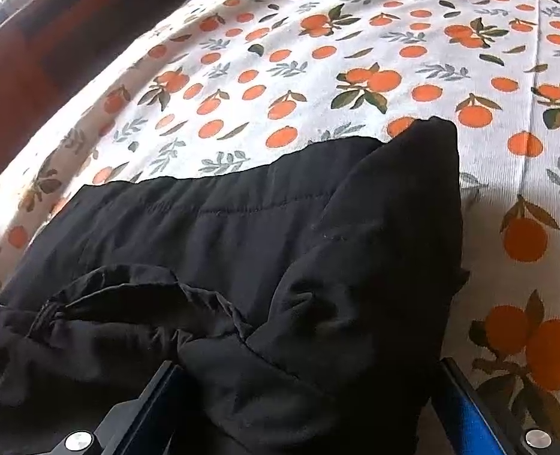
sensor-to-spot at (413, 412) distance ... 9.2 centimeters
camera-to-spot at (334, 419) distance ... 8.1 centimeters
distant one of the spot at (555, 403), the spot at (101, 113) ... The spot at (101, 113)
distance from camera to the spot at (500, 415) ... 7.1 centimeters
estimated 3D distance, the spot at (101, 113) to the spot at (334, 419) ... 36.6 centimeters
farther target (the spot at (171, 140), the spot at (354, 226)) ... The spot at (171, 140)
